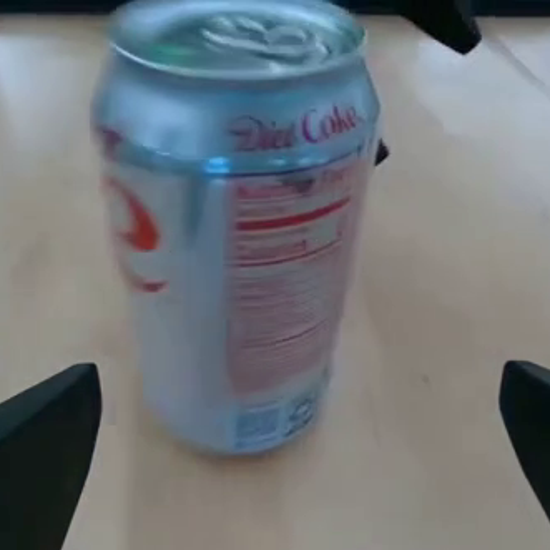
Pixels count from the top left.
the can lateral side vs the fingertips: Left
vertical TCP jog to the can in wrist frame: Up: 2 inches
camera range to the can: 4 inches
